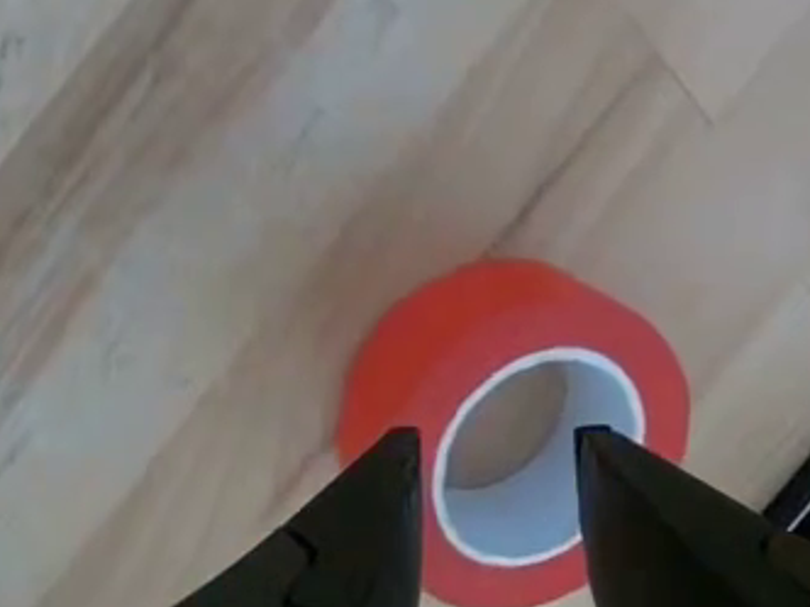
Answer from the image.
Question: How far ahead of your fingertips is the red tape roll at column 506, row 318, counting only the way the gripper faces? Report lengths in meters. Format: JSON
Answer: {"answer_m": 0.027}

